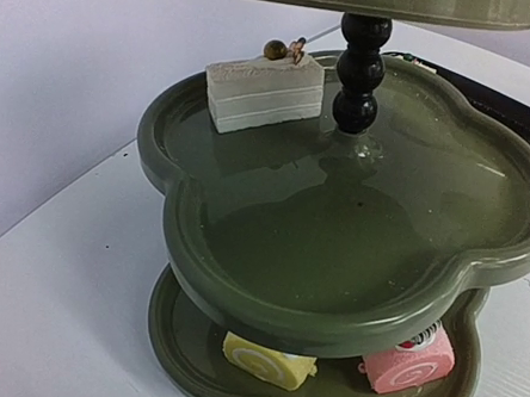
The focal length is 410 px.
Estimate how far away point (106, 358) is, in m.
0.283
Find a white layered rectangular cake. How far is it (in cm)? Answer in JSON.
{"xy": [256, 93], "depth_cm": 23.2}
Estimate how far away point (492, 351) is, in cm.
27.8
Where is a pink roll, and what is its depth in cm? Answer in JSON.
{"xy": [420, 361], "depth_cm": 23.2}
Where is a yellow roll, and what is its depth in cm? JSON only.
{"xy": [273, 367], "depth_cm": 24.5}
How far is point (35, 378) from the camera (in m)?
0.269
